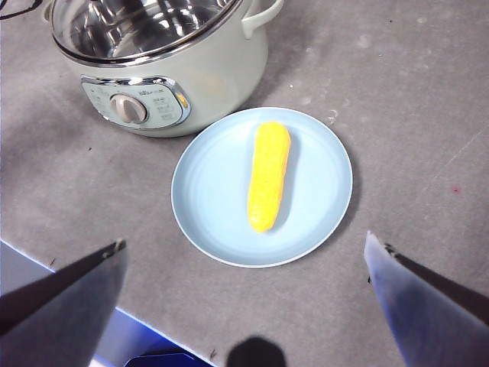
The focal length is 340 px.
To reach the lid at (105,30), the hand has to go left.
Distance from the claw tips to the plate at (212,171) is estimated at 11 inches.
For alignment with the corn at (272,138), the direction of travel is right.
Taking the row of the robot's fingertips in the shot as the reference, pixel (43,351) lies below it.
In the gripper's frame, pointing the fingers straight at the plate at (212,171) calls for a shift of 2 inches to the left and 3 inches down.
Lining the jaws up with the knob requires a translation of 5 inches to the left and 1 inch up.
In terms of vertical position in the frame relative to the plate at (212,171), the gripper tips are further down.
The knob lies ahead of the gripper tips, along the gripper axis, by 11 inches.
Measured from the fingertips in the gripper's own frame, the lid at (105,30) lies 7 inches to the left, 4 inches up and 15 inches forward.
